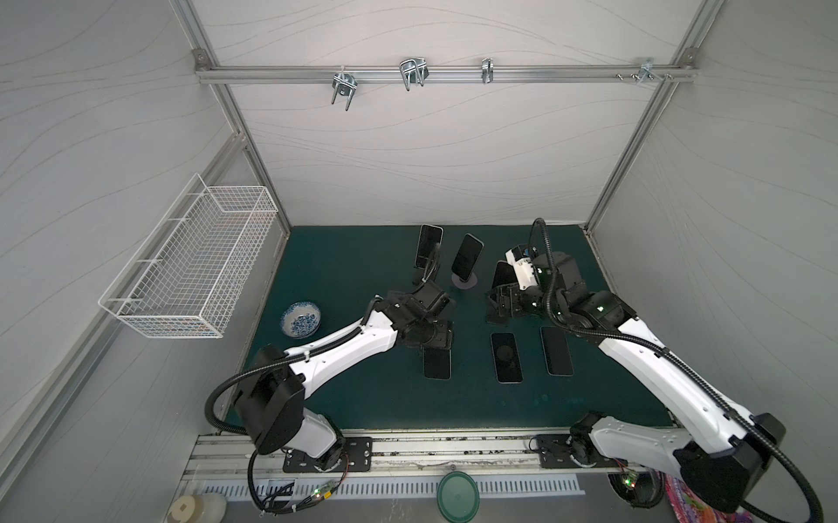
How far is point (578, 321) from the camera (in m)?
0.507
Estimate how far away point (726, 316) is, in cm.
72.2
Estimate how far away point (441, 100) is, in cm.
89.8
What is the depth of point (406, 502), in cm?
69.8
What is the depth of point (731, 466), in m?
0.383
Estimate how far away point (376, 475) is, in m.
0.735
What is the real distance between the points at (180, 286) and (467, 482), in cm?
71.7
